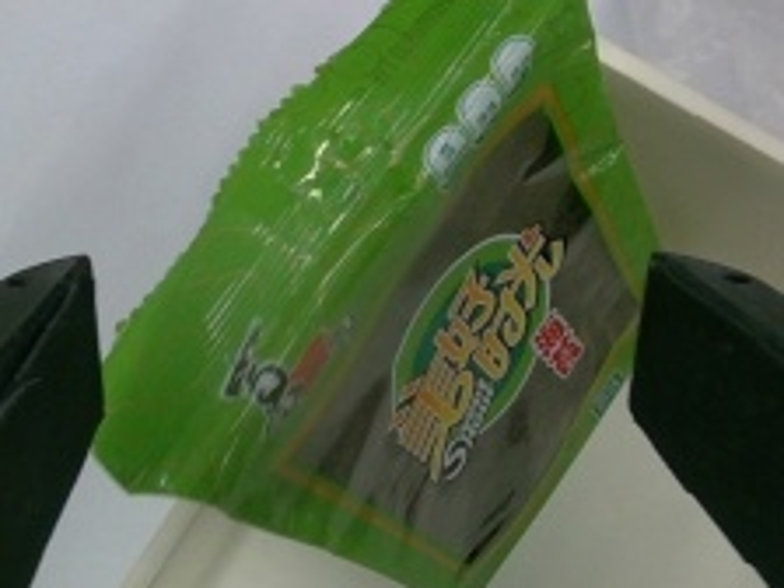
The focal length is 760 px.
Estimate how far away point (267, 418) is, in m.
0.119
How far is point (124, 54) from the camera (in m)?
0.246
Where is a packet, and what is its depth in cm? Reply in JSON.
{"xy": [393, 323], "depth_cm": 13.7}
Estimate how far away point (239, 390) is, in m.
0.117
